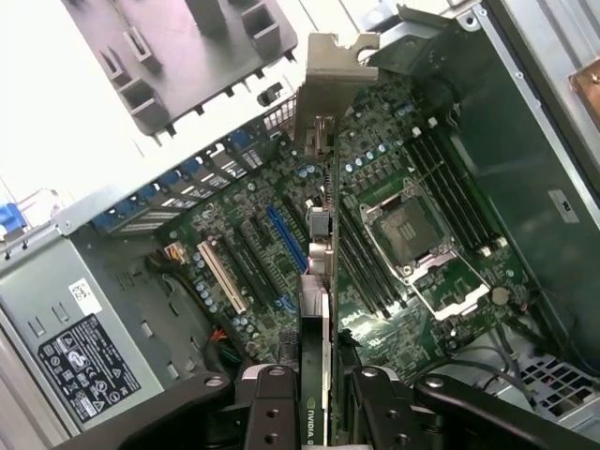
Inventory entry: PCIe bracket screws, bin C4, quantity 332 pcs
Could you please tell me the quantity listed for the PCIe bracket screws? 332 pcs
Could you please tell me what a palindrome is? A palindrome is a word or phrase that reads the same forwards and backwards.
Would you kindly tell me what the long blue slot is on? The green motherboard.
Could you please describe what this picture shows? A robotic gripper holds a graphics card upright above the green motherboard of an open desktop computer case.
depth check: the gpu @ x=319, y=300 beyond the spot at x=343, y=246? no
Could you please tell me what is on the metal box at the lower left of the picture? It is a black label with white printing.
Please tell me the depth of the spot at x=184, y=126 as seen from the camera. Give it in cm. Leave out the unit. 42.2
